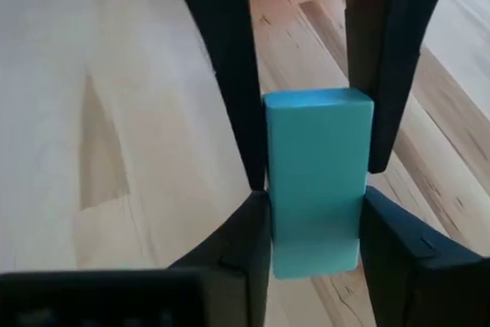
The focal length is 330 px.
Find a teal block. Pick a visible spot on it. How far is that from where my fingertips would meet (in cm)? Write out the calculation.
Where the fingertips would meet: pixel (313, 202), depth ≈ 10.9 cm
Teal block: pixel (320, 119), depth ≈ 8.7 cm
Ahead = object depth − fingertip depth = 8.7 − 10.9 = -2.2 cm
Right of the fingertips ≈ 0.0 cm
Down from the fingertips ≈ -2.6 cm
Distance = √(ahead² + right² + down²) = √((-2.2)² + 0.0² + (-2.6)²) = 3.4 cm
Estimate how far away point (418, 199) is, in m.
0.225
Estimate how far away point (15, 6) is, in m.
0.294
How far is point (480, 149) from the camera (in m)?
0.247
